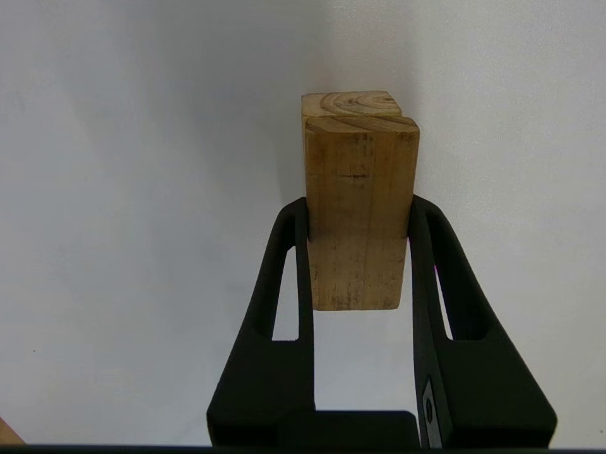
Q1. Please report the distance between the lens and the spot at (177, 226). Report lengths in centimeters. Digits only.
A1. 18.8

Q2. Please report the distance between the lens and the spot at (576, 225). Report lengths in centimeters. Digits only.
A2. 19.1

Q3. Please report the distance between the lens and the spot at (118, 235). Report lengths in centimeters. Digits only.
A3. 19.0

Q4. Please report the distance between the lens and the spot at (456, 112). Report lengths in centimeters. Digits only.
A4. 16.3

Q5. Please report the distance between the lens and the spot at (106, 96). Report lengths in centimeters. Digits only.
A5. 16.2

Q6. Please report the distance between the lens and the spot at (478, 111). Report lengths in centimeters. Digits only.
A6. 16.3

